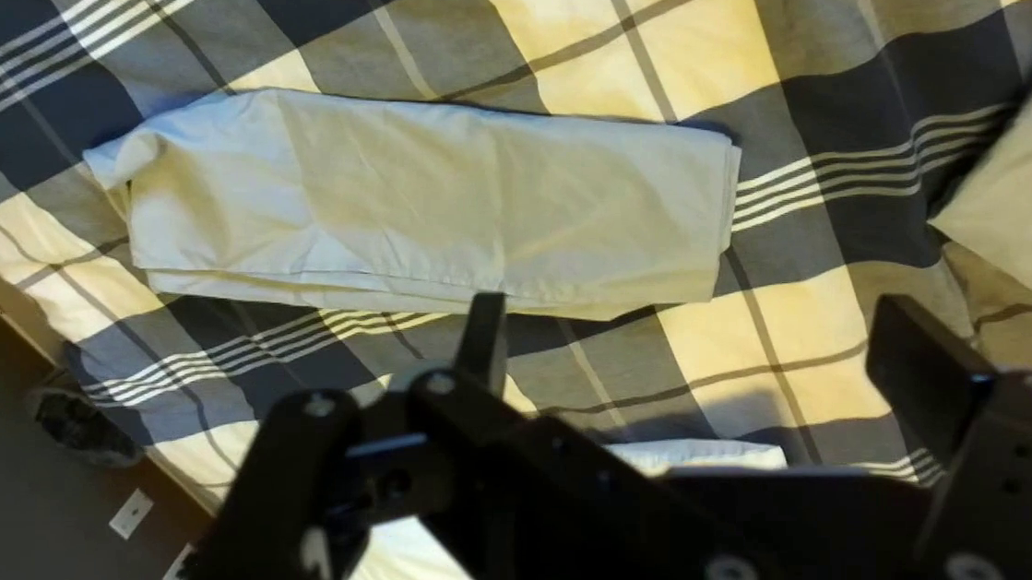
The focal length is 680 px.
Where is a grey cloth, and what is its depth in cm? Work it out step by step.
Pixel: (319, 200)
Edges: (97, 180), (728, 237)
Size in pixels = sqrt((728 - 97)**2 + (237 - 180)**2) = 634 px
Real size ~ 48.0 cm
Depth = focal length * real size / size in pixels = 680 * 48.0 / 634 = 51.5 cm
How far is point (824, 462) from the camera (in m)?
0.623
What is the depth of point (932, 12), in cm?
40.9
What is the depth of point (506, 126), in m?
0.494
